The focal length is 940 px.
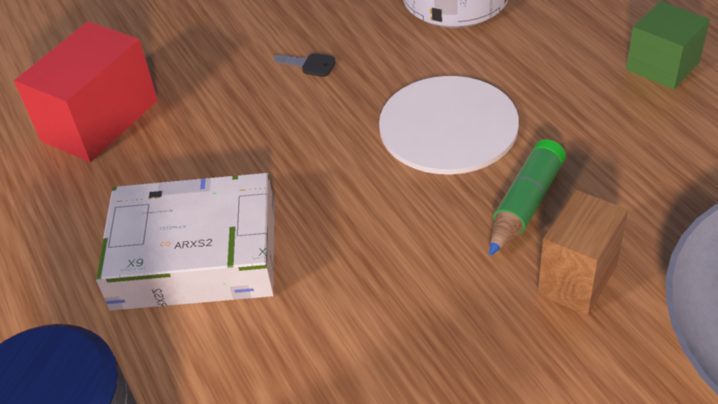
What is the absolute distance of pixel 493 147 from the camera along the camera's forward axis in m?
0.557

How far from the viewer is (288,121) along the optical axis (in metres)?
0.592

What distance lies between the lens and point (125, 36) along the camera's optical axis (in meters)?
0.583

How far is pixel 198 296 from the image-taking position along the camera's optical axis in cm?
49.3

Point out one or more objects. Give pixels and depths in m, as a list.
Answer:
- box (188, 242): 0.491 m
- block (87, 90): 0.556 m

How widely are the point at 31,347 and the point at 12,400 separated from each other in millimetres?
21

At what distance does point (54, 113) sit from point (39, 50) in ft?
0.407

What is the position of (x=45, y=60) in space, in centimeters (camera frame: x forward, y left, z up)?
(57.2, 19.2, 8.7)

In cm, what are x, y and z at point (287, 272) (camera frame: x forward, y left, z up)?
(50.8, 3.9, -3.8)

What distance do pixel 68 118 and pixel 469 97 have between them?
9.64 inches

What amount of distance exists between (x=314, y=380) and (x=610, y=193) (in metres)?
0.201

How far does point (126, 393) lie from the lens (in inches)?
12.72

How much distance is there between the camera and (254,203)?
50.7 centimetres

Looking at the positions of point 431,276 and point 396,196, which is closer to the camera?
point 431,276

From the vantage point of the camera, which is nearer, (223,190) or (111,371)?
(111,371)

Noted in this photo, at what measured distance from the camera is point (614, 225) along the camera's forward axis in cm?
45.6

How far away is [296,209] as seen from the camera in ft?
1.770

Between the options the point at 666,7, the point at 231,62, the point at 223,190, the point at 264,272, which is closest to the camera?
the point at 264,272
